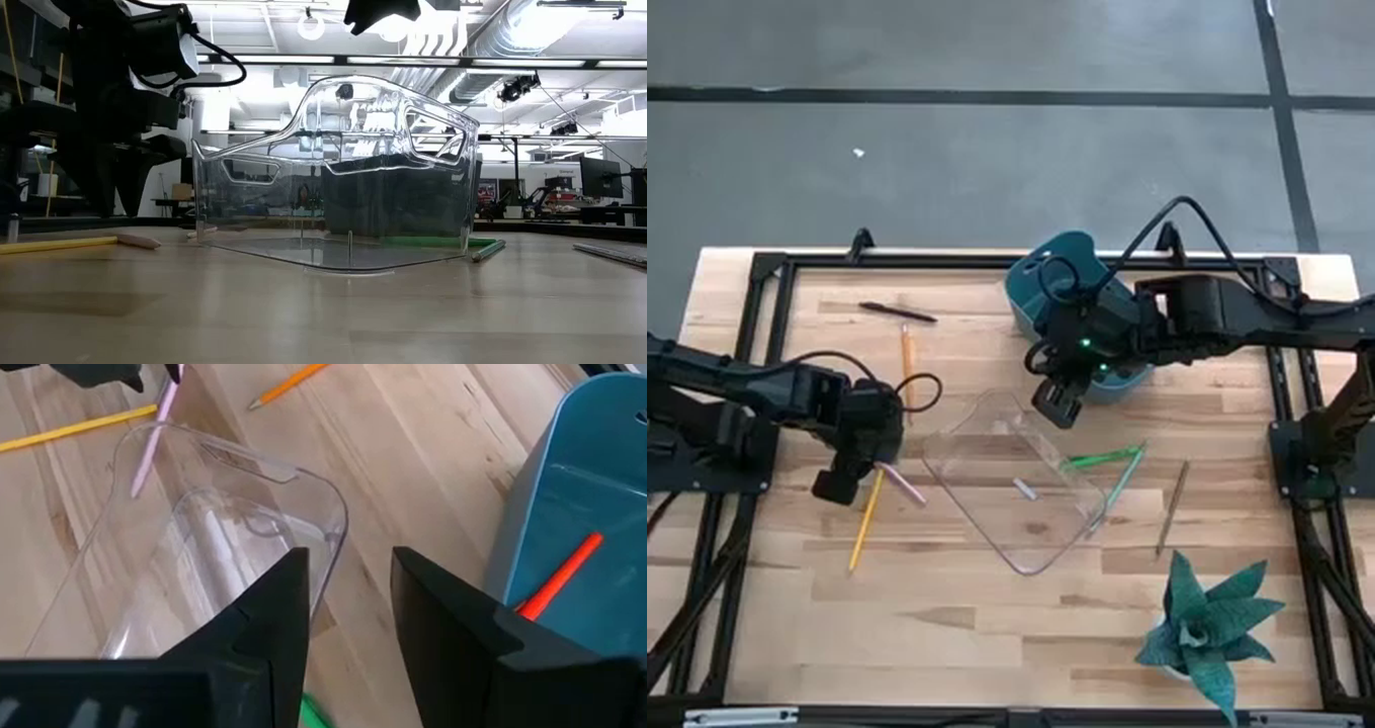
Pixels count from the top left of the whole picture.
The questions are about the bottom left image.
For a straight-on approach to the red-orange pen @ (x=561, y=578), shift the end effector 8 inches right and 6 inches down.
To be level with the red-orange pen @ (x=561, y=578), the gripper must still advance 9 inches.
